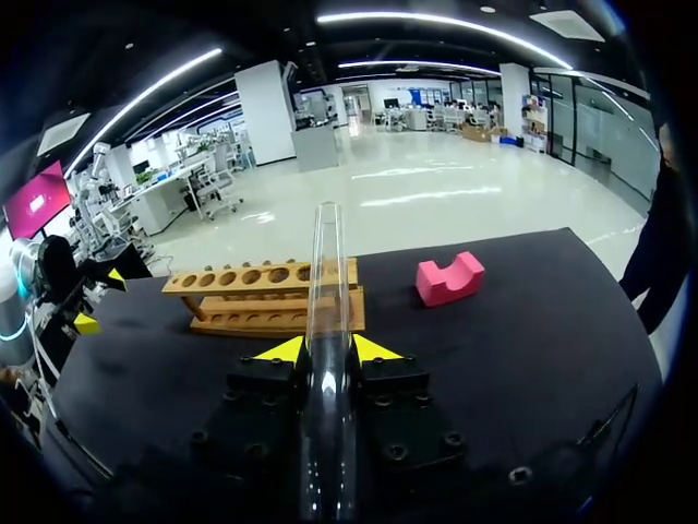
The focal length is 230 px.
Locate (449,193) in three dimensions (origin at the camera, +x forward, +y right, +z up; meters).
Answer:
(2.371, 1.331, 0.697)

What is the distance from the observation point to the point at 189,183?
2731 mm

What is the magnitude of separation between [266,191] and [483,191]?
2970 mm

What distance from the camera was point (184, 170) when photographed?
9.113 ft

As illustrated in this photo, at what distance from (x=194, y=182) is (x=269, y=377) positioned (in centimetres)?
363.1

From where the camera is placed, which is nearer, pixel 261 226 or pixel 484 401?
pixel 484 401

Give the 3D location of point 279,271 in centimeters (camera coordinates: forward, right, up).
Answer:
(22.5, -5.5, -1.7)

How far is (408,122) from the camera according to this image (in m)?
5.370

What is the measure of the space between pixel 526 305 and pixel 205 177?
3.519m

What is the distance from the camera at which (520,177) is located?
103.64 inches

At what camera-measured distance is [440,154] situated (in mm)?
3607

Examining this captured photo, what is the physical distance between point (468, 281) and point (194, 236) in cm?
291.8

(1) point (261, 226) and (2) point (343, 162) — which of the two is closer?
(1) point (261, 226)

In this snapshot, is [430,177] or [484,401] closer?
[484,401]

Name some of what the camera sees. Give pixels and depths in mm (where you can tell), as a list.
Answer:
- test tube (327, 257)
- pink block (452, 277): 256 mm

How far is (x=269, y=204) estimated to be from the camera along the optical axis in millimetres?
2776

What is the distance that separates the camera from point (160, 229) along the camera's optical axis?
113.34 inches

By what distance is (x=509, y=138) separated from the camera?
4.065 m
